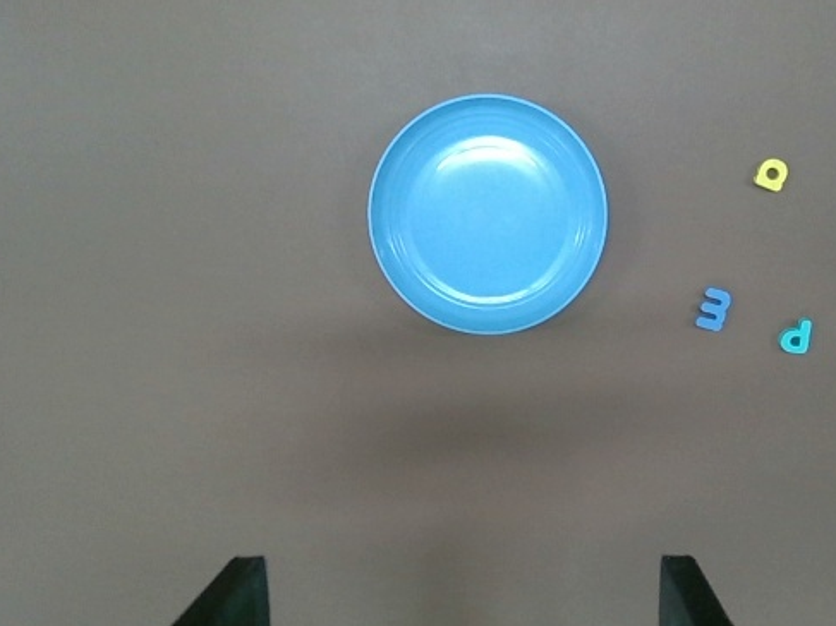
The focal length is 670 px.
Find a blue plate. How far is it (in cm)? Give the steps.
Location: (490, 192)
Edge pixels: (403, 130), (573, 300)
Apparent span = √((573 - 403)² + (300 - 130)²) = 240 px
Actual span ≈ 19.8 cm
Depth = focal length · actual span / apparent span = 670 · 19.8 / 240 = 55.3 cm
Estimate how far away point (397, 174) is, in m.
0.55
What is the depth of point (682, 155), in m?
0.57
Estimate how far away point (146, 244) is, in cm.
57.5
